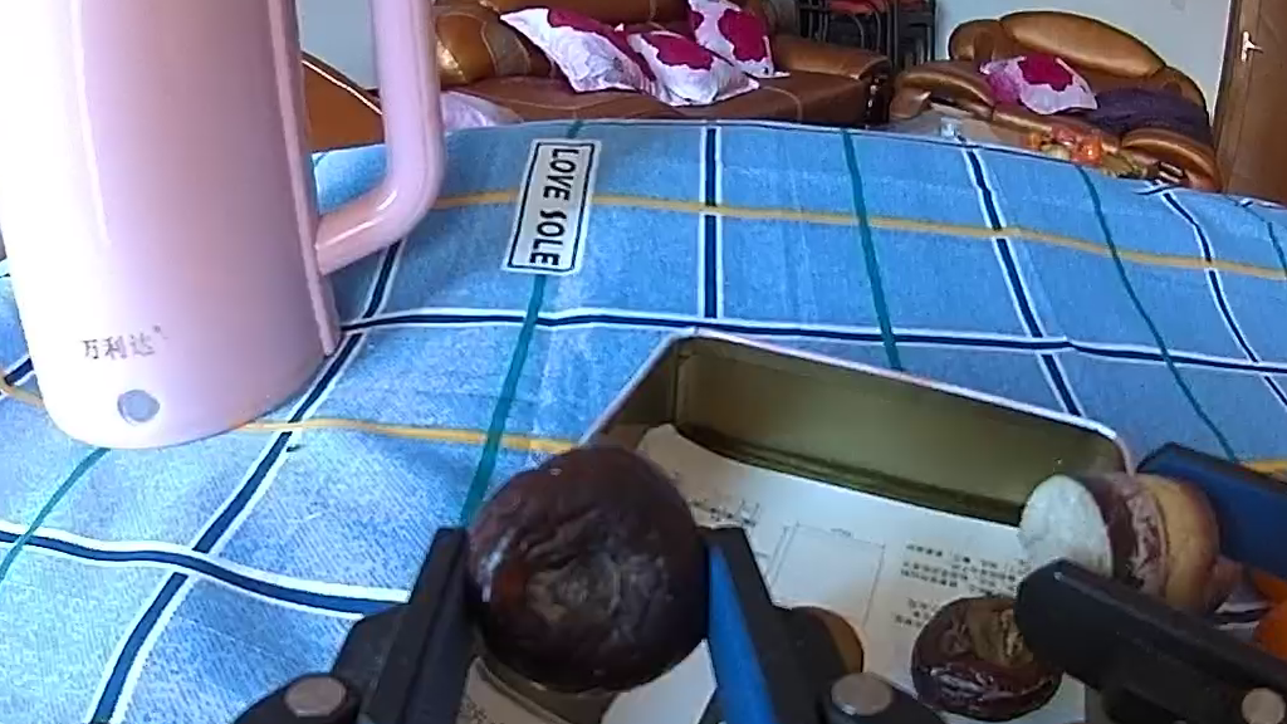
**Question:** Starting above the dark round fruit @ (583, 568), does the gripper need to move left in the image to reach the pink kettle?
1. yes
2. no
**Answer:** 1.

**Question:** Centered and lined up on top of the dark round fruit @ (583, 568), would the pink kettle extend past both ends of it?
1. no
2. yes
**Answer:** 2.

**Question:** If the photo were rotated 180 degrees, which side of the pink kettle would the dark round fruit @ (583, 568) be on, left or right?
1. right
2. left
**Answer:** 2.

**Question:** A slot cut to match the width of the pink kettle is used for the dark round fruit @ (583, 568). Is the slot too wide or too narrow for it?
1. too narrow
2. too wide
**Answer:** 2.

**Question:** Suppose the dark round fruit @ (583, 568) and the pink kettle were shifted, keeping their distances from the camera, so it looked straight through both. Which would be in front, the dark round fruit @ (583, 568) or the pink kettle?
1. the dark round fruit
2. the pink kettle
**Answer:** 1.

